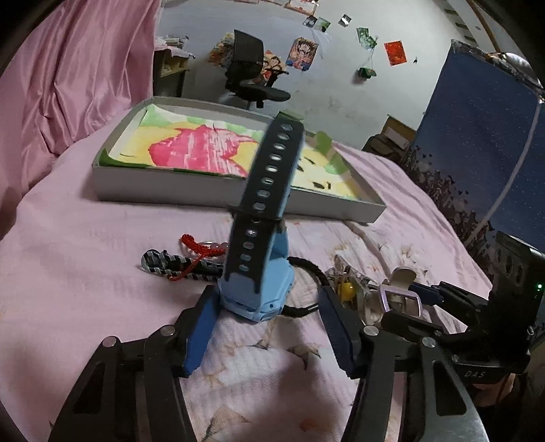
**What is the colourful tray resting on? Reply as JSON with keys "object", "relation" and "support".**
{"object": "colourful tray", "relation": "on", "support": "pale pink cloth"}

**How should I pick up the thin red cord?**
Pinch it gently and untangle it first.

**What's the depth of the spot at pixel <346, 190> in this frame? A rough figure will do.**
33 cm

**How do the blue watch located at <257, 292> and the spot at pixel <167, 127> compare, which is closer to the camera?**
the blue watch located at <257, 292>

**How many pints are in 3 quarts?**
6 pints

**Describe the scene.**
A pale pink cloth covers a surface holding a shallow grey-rimmed tray with a colourful inside, a black strap with a light blue part, and a jumble of cords and small metal items. Dark gripper fingers reach in from the bottom, and a black device is at the right. Behind are a pink curtain, a black office chair and a light wall with small pictures on it.

